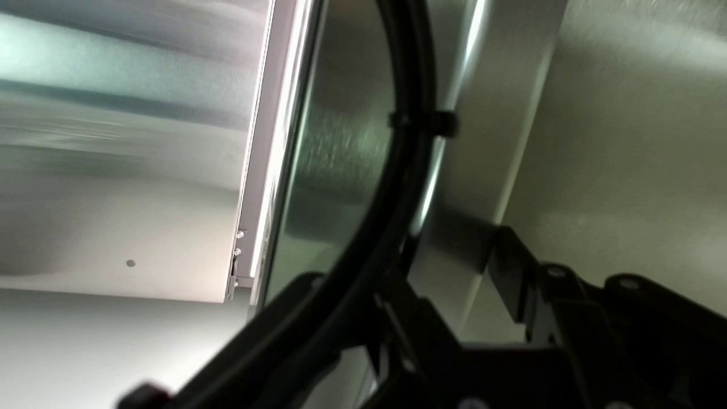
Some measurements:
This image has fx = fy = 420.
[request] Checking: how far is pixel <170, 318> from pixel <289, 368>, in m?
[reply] approx 0.771 m
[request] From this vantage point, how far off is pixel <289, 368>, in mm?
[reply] Pixel <289, 368> sits about 95 mm away.
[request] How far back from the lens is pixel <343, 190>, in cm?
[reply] Around 17.7 cm.
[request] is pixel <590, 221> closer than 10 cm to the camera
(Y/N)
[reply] N
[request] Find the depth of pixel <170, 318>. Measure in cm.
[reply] Close to 76.4 cm.
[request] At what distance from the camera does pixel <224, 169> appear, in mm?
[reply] 617 mm or so.
